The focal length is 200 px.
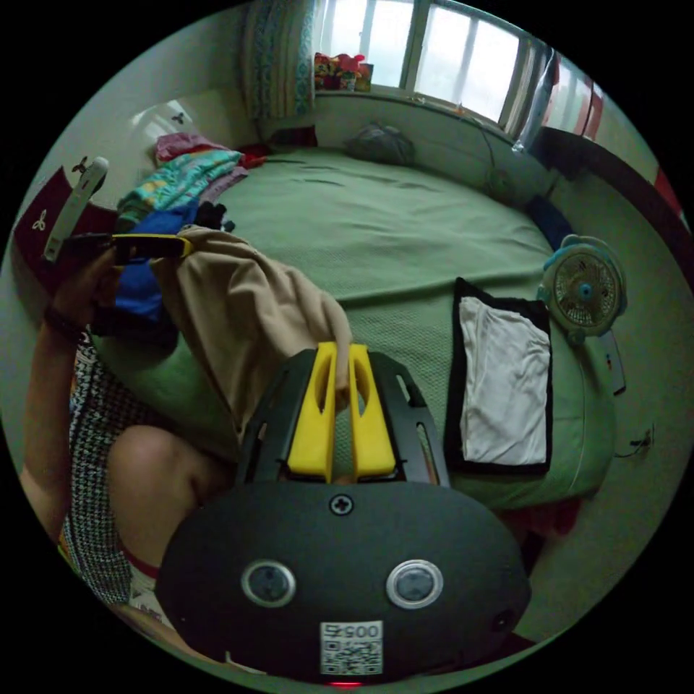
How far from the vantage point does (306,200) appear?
58.9 centimetres

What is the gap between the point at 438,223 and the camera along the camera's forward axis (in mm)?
596

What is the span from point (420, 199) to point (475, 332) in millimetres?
696

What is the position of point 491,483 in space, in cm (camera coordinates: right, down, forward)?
(27.1, 24.9, 27.6)

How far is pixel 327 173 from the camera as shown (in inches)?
29.42

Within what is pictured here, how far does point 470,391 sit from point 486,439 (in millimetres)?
89

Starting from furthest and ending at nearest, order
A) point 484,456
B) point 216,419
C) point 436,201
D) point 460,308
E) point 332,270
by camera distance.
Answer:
point 436,201, point 332,270, point 460,308, point 216,419, point 484,456

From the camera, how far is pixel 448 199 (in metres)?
0.740

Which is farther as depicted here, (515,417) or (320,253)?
(320,253)

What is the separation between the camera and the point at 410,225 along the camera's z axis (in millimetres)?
554

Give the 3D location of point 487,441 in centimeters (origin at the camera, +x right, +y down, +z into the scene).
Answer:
(23.8, 15.4, 27.9)

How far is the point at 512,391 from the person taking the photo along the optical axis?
12.58 inches

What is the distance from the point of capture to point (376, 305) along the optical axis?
0.405 m

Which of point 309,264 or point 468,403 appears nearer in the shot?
point 468,403

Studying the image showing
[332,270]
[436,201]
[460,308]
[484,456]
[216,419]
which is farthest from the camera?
[436,201]

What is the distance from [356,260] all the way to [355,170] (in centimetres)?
78.8

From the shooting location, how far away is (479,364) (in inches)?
12.96

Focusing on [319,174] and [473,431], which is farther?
[319,174]

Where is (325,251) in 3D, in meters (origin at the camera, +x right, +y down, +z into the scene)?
(-0.059, -0.246, 0.464)

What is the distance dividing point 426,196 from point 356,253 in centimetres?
61.9

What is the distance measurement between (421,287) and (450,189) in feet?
3.074

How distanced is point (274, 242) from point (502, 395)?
630 millimetres

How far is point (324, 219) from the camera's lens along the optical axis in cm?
53.1
